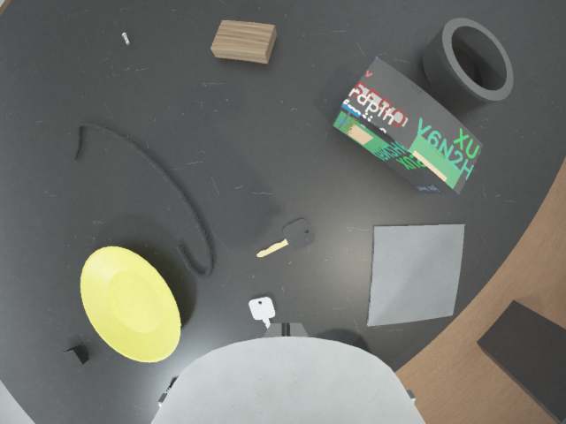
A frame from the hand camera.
**Guess how far the box located at column 409, row 131 is from the lens.
(A) 6.8 inches (B) 4.3 inches (C) 17.6 inches (D) 11.0 inches**
A

**Estimate the camera's range to the block located at column 244, row 41.
(A) 4.3 inches (B) 8.6 inches**
B

**What's the distance between the block located at column 244, row 41 and the box located at column 409, row 131?
(A) 6.9 inches (B) 28.2 inches (C) 14.0 inches (D) 57.1 inches**
A

